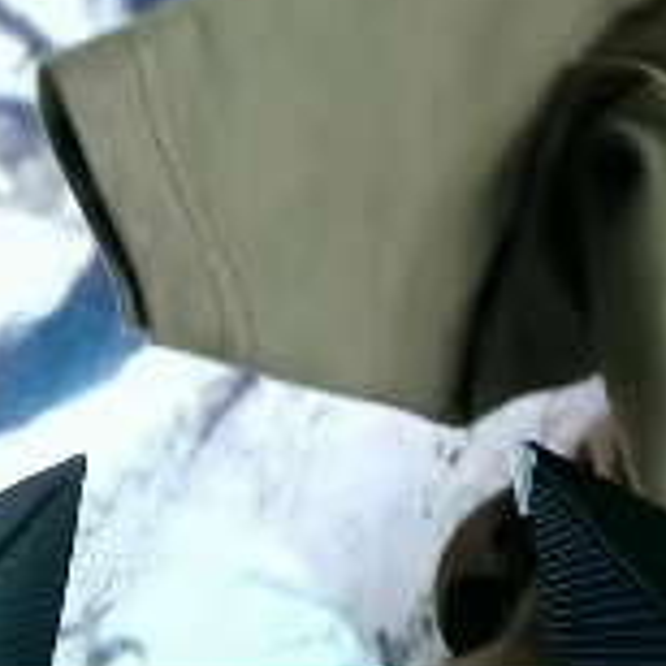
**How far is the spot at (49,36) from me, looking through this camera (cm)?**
20.4

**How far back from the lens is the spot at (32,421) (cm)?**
23.3

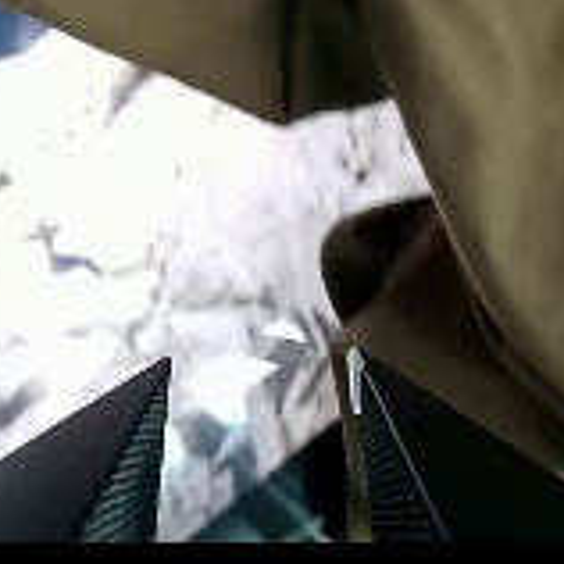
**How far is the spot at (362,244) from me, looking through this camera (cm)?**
38.8

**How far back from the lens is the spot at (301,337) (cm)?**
38.6

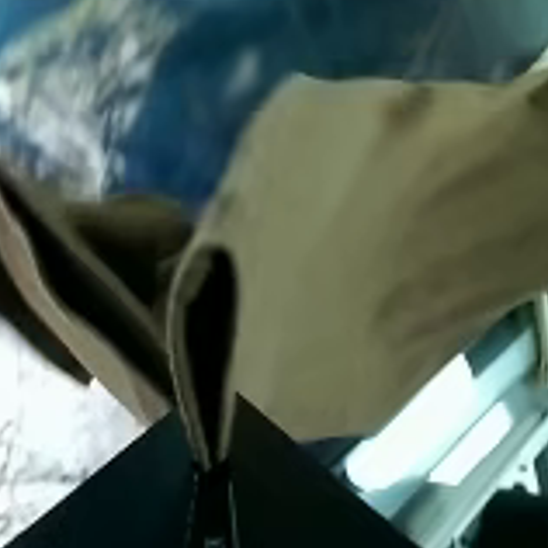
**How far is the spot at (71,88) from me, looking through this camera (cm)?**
50.3

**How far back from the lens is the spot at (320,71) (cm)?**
66.4

